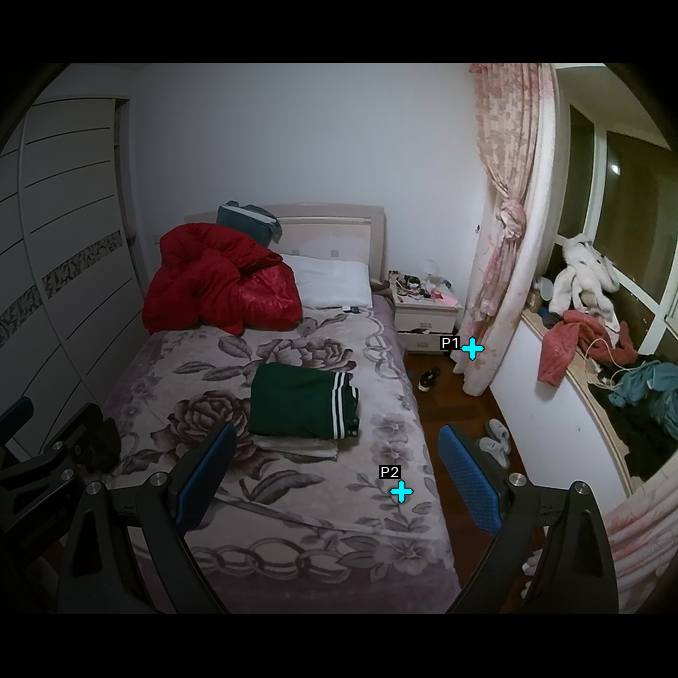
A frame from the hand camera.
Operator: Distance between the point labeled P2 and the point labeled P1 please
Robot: 5.2 feet
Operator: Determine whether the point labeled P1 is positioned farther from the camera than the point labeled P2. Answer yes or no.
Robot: Yes
